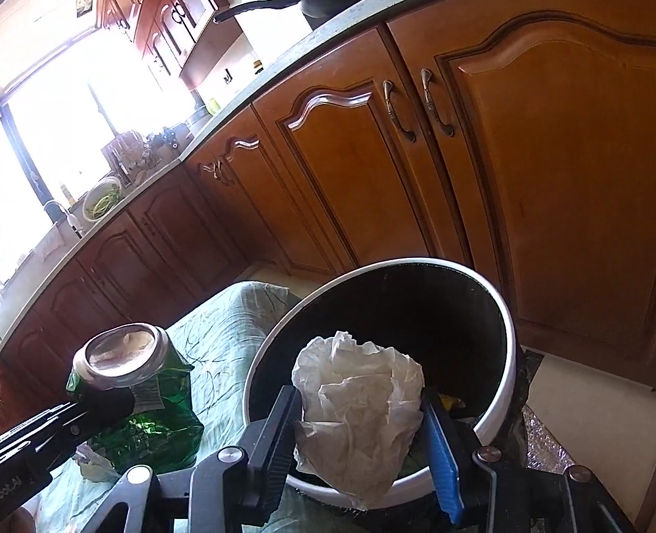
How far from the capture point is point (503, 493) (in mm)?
53

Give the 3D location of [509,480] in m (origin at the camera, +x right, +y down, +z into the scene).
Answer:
(0.045, 0.053, 0.057)

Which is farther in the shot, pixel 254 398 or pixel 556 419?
pixel 556 419

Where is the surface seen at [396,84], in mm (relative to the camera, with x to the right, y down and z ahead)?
(97, -287, 433)

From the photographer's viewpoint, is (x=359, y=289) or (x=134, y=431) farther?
(x=359, y=289)

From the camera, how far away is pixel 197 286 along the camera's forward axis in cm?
159.2

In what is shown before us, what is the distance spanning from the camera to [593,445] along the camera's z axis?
369 mm

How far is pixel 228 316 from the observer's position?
15.61 inches

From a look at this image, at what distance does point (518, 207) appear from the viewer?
1.406 ft

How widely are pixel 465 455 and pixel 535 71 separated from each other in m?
0.415

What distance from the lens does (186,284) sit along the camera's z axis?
1555 mm

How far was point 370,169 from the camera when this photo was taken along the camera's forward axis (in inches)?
24.22

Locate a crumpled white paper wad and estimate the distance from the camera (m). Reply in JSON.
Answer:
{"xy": [360, 412], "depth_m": 0.099}

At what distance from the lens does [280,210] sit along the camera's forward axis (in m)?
1.042

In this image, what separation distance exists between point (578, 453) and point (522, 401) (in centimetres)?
49.2

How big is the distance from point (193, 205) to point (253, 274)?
0.484 metres

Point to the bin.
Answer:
[505,349]

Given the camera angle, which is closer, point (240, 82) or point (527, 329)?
point (527, 329)

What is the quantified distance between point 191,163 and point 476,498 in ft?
5.139
